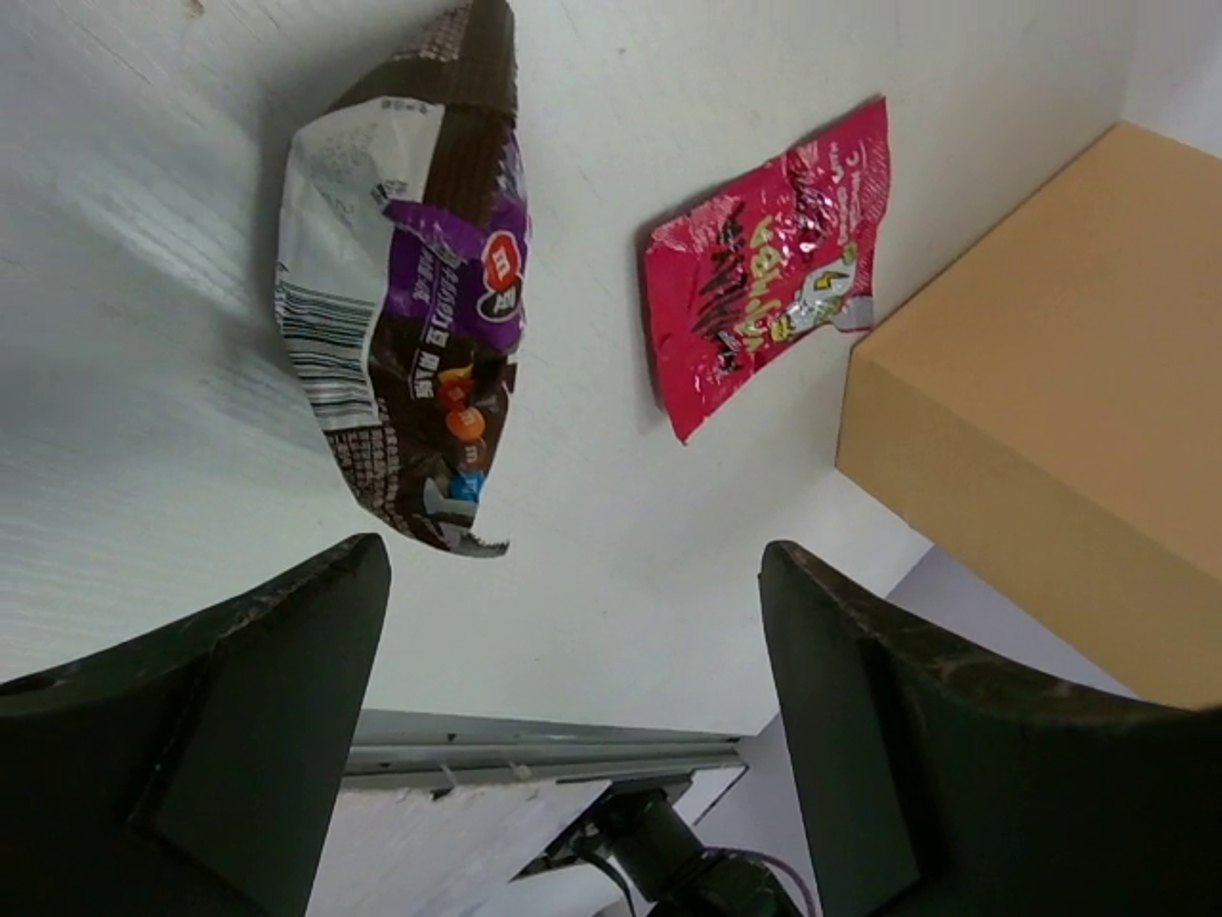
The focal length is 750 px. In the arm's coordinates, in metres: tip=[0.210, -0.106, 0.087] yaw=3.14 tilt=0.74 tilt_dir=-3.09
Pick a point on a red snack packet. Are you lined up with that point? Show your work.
Red snack packet: at (766, 266)
Where the gripper would land if lowered straight down: (480, 465)
Offset right in the image ≈ 0.126 m
Offset up in the image ≈ -0.016 m, ignoring height (the point only appears above the landing spot because of the viewpoint)
Image right, in the arm's axes = (cos(yaw), sin(yaw)) = (cos(3.14), sin(3.14)) = (-1.000, 0.002)
Image up, in the arm's axes = (-sin(yaw), cos(yaw)) = (-0.002, -1.000)
Move = offset right × image right + offset up × image up = 0.126 × (-1.000, 0.002) + (-0.016) × (-0.002, -1.000) = (-0.126, 0.016) m
Goal = tip + move = (0.210, -0.106) + (-0.126, 0.016) = (0.084, -0.090) m
Length of the move = √((-0.126)² + 0.016²) = 0.127 m
Lined up (within 0.02 m)? 0.127 ≥ 0.02, so no
